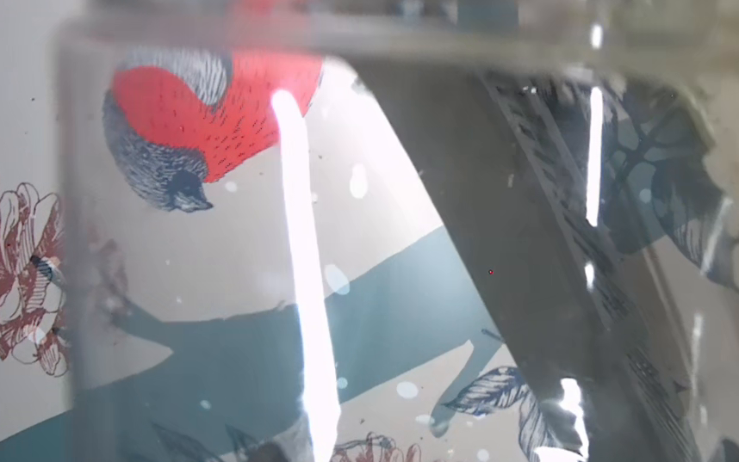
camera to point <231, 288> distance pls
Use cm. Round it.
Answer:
42 cm
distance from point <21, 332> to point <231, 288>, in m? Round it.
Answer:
0.26 m
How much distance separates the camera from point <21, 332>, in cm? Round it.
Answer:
58 cm
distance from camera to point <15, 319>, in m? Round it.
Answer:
0.58 m
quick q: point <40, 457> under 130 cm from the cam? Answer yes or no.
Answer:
yes
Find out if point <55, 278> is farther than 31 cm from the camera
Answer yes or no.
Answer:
yes
